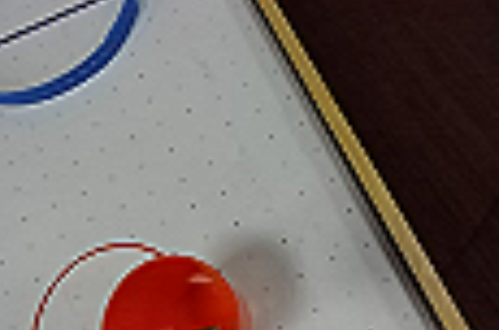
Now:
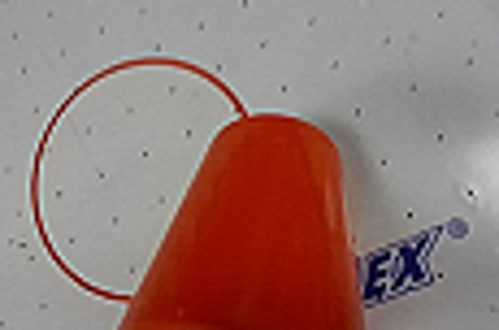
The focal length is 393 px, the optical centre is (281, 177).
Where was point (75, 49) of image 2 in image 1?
[69, 233]
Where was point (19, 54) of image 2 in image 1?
[24, 233]
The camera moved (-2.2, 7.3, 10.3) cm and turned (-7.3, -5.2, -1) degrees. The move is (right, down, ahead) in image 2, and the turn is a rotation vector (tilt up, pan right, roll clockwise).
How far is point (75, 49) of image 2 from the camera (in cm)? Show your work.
In image 1: (69, 233)
Lens distortion: small
With the camera's turn undone = (69, 233) rotated by (7.3, 5.2, 1) degrees = (114, 178)
Parallax in y = 178 - 49 = 129 px
Pixels from centre = 178 - 177 = 1 px
Depth = (focal length · move down - pixels from centre · move ahead) / parallax = (393 · 7.3 - 1 · 10.3) / 129 = (2868.9 - 10.3) / 129 = 2858.6 / 129 = 22.2 cm
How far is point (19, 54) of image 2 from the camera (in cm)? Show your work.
In image 1: (24, 233)
Lens distortion: small
With the camera's turn undone = (24, 233) rotated by (7.3, 5.2, 1) degrees = (74, 177)
Parallax in y = 177 - 54 = 123 px
Pixels from centre = 177 - 177 = 0 px
Depth = (focal length · move down - pixels from centre · move ahead) / parallax = (393 · 7.3 - 0 · 10.3) / 123 = (2868.9 - 0) / 123 = 2868.9 / 123 = 23.3 cm
